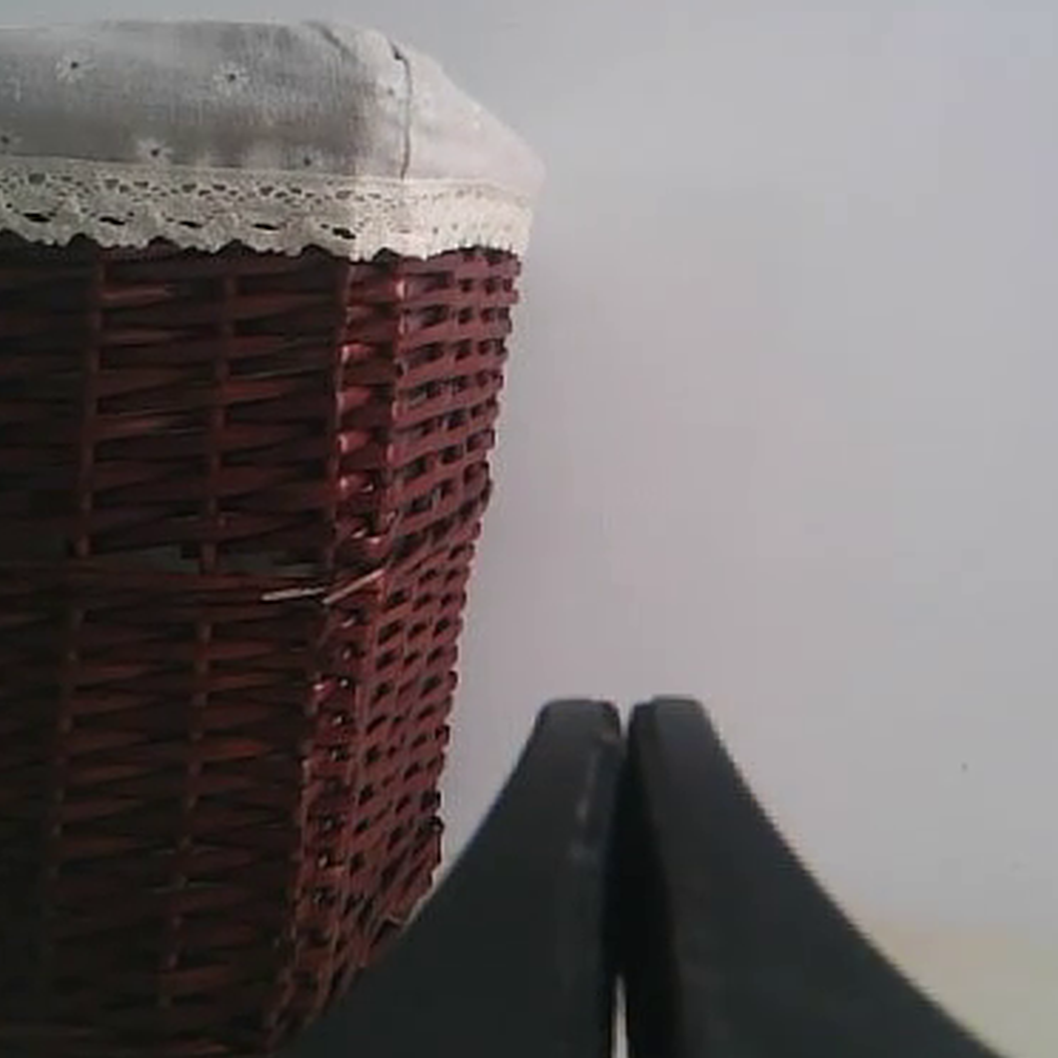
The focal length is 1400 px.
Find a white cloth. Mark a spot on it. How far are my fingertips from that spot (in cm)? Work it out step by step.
Where the fingertips would meet: at (633, 804), depth ≈ 12.0 cm
White cloth: at (123, 132), depth ≈ 41.5 cm
Ahead = object depth - fingertip depth = 41.5 - 12.0 = 29.5 cm
Right of the fingertips ≈ -14.6 cm
Down from the fingertips ≈ -11.6 cm
Straight-line distance = sqrt(ahead^2 + right^2 + down^2) = sqrt(29.5^2 + (-14.6)^2 + (-11.6)^2) = 34.9 cm
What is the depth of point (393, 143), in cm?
41.5
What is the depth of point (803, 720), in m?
0.68
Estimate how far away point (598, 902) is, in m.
0.09
